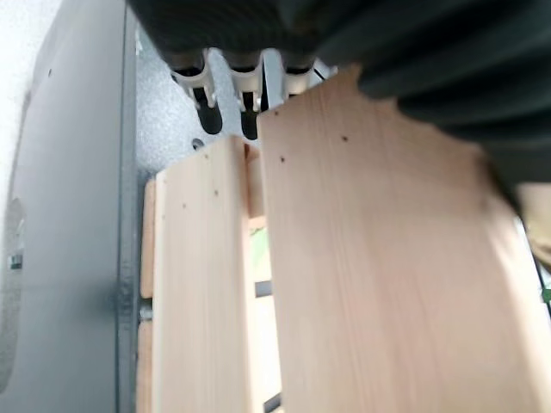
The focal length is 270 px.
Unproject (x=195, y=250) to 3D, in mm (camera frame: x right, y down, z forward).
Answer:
(-44, 15, 138)

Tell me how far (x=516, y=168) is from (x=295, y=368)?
0.278 ft

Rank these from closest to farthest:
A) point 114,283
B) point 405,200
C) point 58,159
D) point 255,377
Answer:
point 405,200, point 255,377, point 114,283, point 58,159

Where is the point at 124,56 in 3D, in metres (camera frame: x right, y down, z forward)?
(-0.125, -0.132, 0.214)

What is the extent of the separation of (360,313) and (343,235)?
24 mm

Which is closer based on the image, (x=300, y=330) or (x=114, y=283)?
(x=300, y=330)

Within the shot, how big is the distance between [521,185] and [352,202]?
4.1cm

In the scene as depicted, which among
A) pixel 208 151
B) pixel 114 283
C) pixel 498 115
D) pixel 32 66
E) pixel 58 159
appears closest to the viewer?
pixel 498 115

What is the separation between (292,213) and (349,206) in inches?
0.91

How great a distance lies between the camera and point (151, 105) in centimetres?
20.3

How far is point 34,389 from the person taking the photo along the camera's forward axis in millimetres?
265

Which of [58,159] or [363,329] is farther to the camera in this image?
[58,159]

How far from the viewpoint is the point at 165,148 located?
0.657ft

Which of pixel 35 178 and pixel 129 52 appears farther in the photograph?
pixel 35 178

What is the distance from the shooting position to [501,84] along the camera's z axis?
0.148 ft

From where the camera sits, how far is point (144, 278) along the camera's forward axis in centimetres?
16.7

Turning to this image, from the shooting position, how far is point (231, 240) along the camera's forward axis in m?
0.123

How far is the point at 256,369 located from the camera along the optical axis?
0.362ft

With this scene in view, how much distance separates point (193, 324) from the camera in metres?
0.132

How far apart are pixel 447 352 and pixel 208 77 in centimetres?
12.4

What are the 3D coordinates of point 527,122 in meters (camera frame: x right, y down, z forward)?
(0.045, -0.018, 0.050)

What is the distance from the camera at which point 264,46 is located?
2.95 inches

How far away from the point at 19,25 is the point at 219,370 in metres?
0.702
